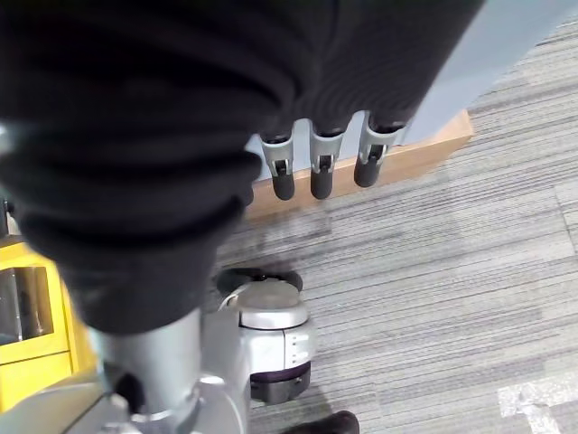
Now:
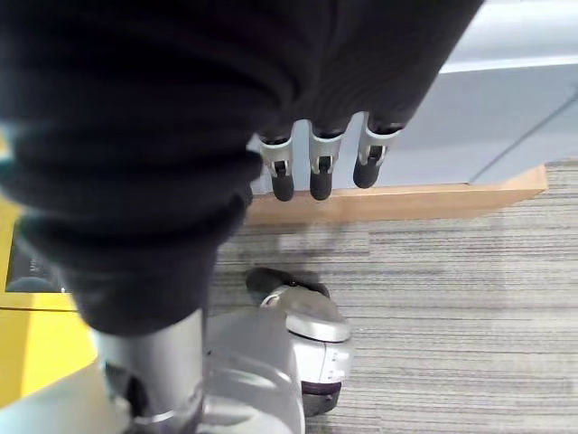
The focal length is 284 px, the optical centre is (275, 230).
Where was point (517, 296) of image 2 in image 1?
[473, 240]
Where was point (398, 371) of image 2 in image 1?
[381, 335]
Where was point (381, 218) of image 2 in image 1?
[335, 194]
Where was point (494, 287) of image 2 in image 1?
[451, 236]
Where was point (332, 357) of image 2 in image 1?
[292, 342]
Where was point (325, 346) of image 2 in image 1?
[284, 333]
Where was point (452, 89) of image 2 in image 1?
hidden
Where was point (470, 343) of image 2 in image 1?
[440, 293]
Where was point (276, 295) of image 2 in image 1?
[235, 294]
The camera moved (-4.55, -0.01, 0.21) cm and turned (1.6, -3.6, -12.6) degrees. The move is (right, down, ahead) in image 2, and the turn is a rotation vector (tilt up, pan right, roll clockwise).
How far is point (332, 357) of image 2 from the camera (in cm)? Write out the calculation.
Same point in image 1: (292, 342)
Lens distortion: small
Corrected for the turn = (292, 342) rotated by (-1.6, 3.6, 12.6) degrees = (284, 355)
Disparity in x = 284 - 332 = -48 px
Pixels from centre = 284 - 275 = 9 px
Depth = (focal length * move right - pixels from centre * move ahead) / disparity = (284 * (-4.55) - 9 * 0.21) / (-48) = (-1292.2 - 1.89) / (-48) = -1294.09 / (-48) = 27.0 cm
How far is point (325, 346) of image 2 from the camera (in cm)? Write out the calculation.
Same point in image 1: (284, 333)
Lens distortion: small
Corrected for the turn = (284, 333) rotated by (-1.6, 3.6, 12.6) degrees = (278, 344)
Disparity in x = 278 - 325 = -47 px
Pixels from centre = 278 - 275 = 3 px
Depth = (focal length * move right - pixels from centre * move ahead) / disparity = (284 * (-4.55) - 3 * 0.21) / (-47) = (-1292.2 - 0.63) / (-47) = -1292.83 / (-47) = 27.5 cm
